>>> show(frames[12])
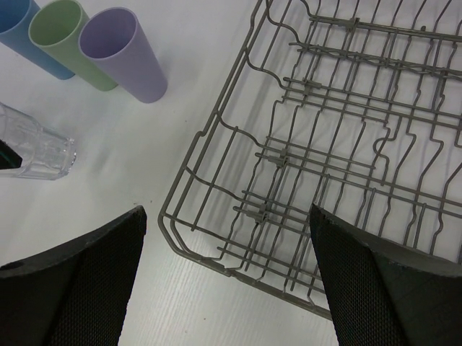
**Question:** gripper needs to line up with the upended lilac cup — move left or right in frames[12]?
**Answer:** left

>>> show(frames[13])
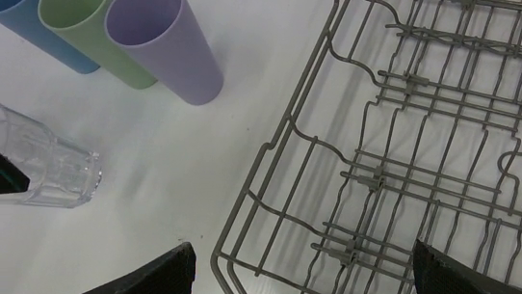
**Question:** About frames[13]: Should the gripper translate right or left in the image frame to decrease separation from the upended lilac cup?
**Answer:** left

